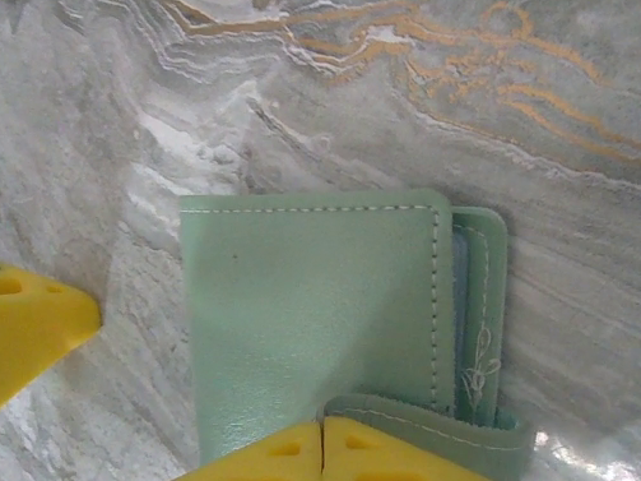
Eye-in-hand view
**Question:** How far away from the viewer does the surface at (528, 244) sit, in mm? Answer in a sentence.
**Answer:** The estimated depth of the surface at (528, 244) from the camera is 99 mm.

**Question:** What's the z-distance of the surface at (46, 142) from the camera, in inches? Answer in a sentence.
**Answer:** Looking through the camera, the surface at (46, 142) is about 7.0 in away.

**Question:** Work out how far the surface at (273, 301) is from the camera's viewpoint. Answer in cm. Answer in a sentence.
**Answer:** The z-distance from the camera to the surface at (273, 301) is 11.3 cm.

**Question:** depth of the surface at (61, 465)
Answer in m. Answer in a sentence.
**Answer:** The surface at (61, 465) is at a depth of 0.207 m.

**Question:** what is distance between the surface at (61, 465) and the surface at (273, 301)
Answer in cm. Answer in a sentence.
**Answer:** From the surface at (61, 465) to the surface at (273, 301) it is 16.0 cm.

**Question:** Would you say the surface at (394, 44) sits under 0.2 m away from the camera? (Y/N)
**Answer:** Y

